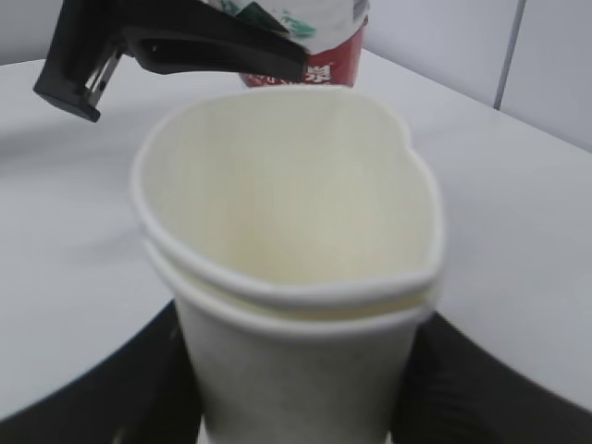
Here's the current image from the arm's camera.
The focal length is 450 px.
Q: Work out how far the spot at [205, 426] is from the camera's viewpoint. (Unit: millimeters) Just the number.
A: 104
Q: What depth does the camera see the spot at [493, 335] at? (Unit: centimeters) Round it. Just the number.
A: 22
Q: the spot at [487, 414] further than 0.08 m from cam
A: nope
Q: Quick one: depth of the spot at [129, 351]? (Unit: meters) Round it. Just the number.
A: 0.08
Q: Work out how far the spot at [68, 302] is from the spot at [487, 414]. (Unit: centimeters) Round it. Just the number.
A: 25
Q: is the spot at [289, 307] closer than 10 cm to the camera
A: yep
